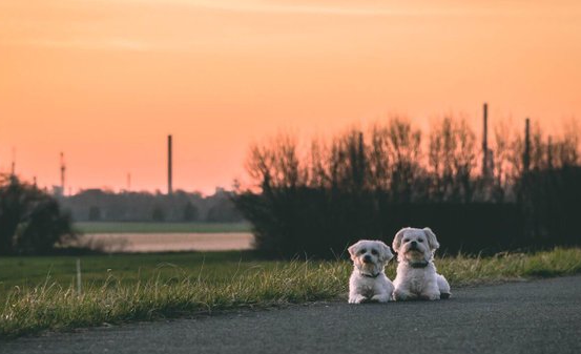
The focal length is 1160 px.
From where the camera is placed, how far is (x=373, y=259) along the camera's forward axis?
13.4 m

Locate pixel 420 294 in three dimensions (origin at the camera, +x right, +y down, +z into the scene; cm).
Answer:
(159, 143, 1418)

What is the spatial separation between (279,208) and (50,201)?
66.2 ft

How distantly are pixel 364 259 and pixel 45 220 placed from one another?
153ft

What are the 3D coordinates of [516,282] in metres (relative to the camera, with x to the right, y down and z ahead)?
(3.74, 1.74, 19.25)

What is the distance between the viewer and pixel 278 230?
42.2 m

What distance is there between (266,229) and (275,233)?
531mm

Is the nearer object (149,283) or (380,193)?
(149,283)

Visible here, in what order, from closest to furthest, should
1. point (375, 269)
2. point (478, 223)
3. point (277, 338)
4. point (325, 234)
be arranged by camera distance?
point (277, 338) < point (375, 269) < point (478, 223) < point (325, 234)

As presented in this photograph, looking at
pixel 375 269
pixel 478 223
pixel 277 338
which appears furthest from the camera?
pixel 478 223

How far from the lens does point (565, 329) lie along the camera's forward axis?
10946 millimetres

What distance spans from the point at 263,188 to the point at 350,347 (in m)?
32.7

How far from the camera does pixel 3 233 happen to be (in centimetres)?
5720

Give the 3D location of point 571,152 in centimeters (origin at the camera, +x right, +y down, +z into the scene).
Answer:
(960, -83, 3979)

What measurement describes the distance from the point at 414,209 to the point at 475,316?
78.9ft

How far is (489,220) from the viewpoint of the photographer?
113 ft

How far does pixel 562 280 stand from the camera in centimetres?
1976

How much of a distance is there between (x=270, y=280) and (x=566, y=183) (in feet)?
84.2

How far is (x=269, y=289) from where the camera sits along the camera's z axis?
1444 centimetres

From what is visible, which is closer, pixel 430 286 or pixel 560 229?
pixel 430 286

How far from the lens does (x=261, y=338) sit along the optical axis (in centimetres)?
1027

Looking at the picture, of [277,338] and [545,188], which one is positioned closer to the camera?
[277,338]

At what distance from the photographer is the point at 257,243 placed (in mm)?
43734
